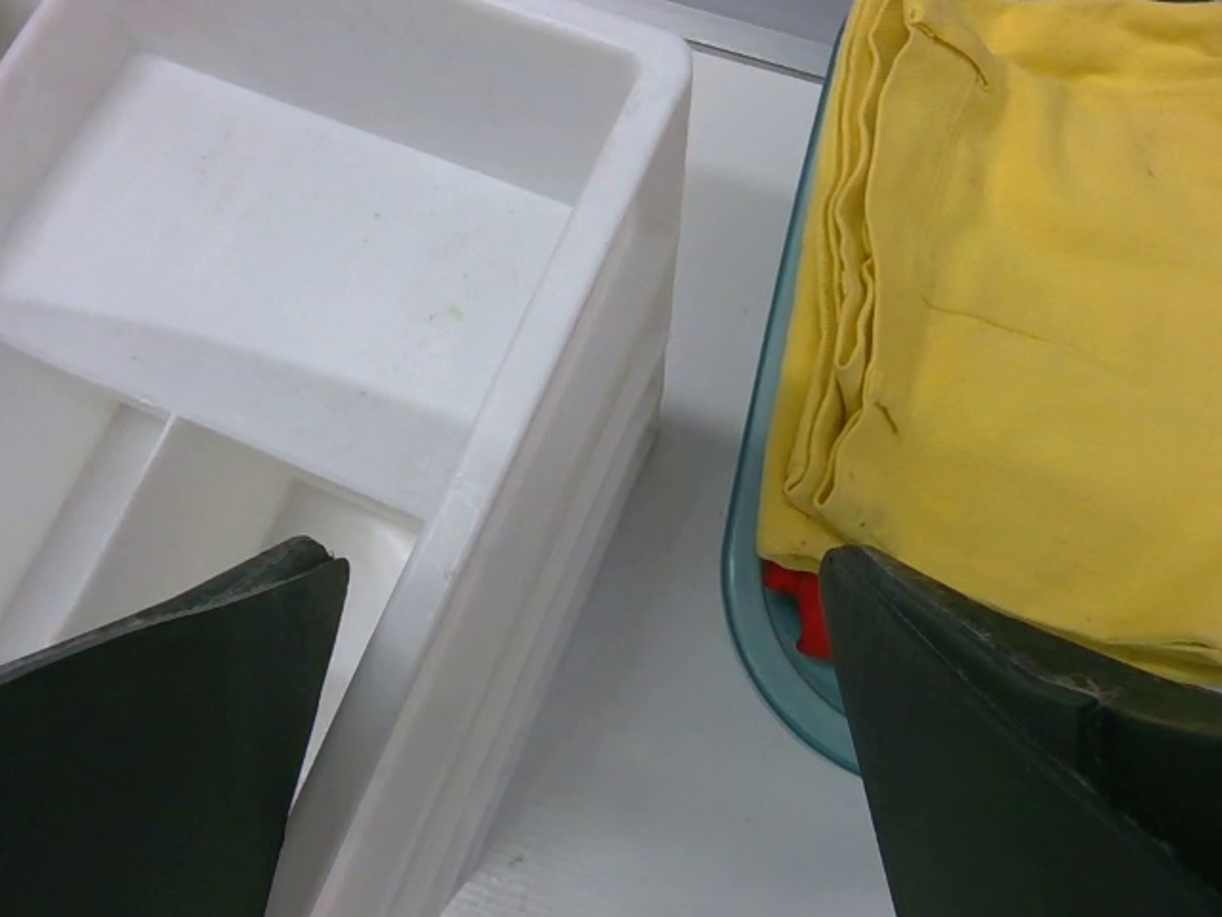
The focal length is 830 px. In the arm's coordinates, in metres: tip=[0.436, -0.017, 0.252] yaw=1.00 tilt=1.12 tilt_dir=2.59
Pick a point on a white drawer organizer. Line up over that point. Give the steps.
White drawer organizer: pixel (254, 306)
Where the gripper would land: (607, 627)
Error right in the image ~ -0.082 m
Error up in the image ~ 0.066 m
Image right, in the arm's axes = (cos(yaw), sin(yaw)) = (cos(1.00), sin(1.00)) = (0.540, 0.841)
Image up, in the arm's axes = (-sin(yaw), cos(yaw)) = (-0.841, 0.540)
Move = error right * image right + error up * image up = -0.082 * (0.540, 0.841) + 0.066 * (-0.841, 0.540) = (-0.100, -0.033) m
Target = tip + move = (0.436, -0.017) + (-0.100, -0.033) = (0.336, -0.050) m
Length of the move = sqrt((-0.100)**2 + (-0.033)**2) = 0.105 m
Lined up before the move (within 0.02 m)? 0.105 >= 0.02, so no
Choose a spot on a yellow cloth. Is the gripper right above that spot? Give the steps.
Yellow cloth: pixel (1121, 447)
Where the gripper would land: (607, 627)
Error right in the image ~ 0.206 m
Error up in the image ~ 0.066 m
Image right, in the arm's axes = (cos(yaw), sin(yaw)) = (cos(1.00), sin(1.00)) = (0.540, 0.841)
Image up, in the arm's axes = (-sin(yaw), cos(yaw)) = (-0.841, 0.540)
Move = error right * image right + error up * image up = 0.206 * (0.540, 0.841) + 0.066 * (-0.841, 0.540) = (0.056, 0.209) m
Target = tip + move = (0.436, -0.017) + (0.056, 0.209) = (0.492, 0.192) m
Length of the move = sqrt(0.056**2 + 0.209**2) = 0.216 m
Lined up (within 0.02 m)? 0.216 >= 0.02, so no
